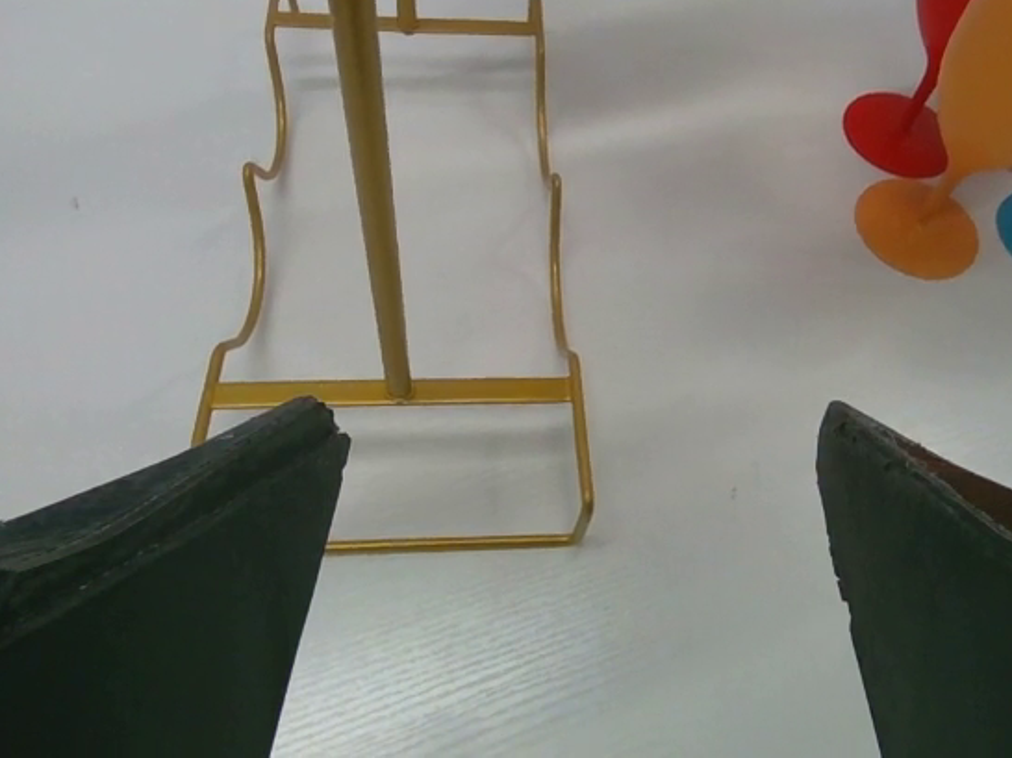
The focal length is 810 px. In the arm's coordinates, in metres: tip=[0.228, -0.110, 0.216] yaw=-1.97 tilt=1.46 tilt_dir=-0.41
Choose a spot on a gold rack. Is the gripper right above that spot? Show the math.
Gold rack: pixel (351, 17)
Where the gripper would land: (532, 641)
Offset right in the image ≈ -0.053 m
Offset up in the image ≈ 0.085 m
Image right, in the arm's axes = (cos(yaw), sin(yaw)) = (cos(-1.97), sin(-1.97)) = (-0.389, -0.921)
Image up, in the arm's axes = (-sin(yaw), cos(yaw)) = (0.921, -0.389)
Move = offset right × image right + offset up × image up = -0.053 × (-0.389, -0.921) + 0.085 × (0.921, -0.389) = (0.099, 0.016) m
Goal = tip + move = (0.228, -0.110) + (0.099, 0.016) = (0.327, -0.094) m
Distance to move = √(0.099² + 0.016²) = 0.100 m
Lined up (within 0.02 m)? 0.100 ≥ 0.02, so no
